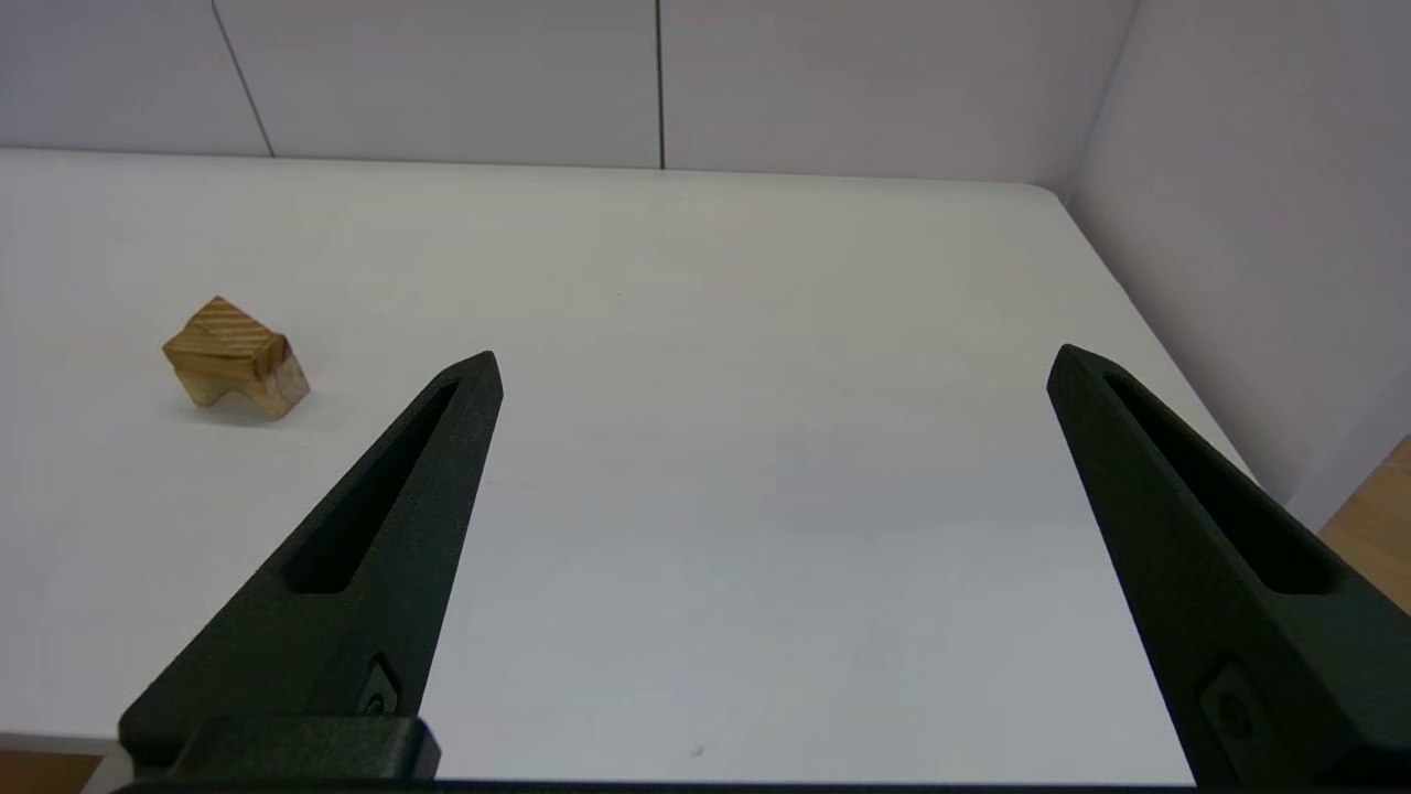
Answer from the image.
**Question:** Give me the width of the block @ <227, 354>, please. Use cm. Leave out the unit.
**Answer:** 7.5

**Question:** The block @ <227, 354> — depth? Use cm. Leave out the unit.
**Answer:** 38.9

